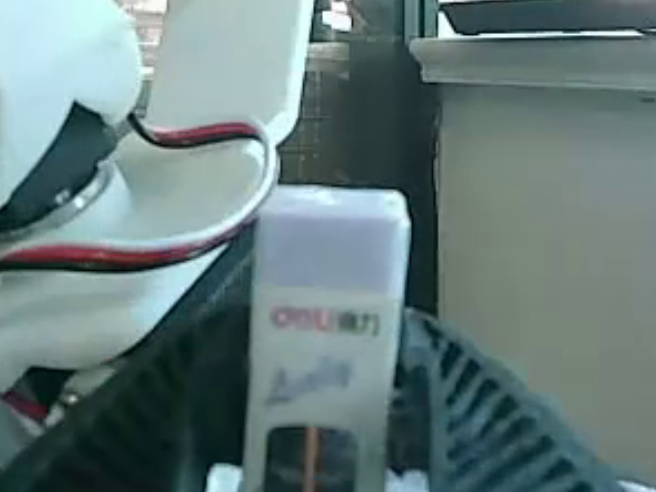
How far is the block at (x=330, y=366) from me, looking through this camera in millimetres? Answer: 111 millimeters or so.
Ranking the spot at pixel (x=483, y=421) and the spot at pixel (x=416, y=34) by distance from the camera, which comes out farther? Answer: The spot at pixel (x=416, y=34) is further away.
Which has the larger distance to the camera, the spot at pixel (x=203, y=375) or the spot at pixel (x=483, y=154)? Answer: My answer is the spot at pixel (x=483, y=154).
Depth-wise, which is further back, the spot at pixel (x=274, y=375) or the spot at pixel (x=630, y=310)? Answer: The spot at pixel (x=630, y=310) is further.
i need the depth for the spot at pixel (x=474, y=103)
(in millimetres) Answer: 699 millimeters, roughly.
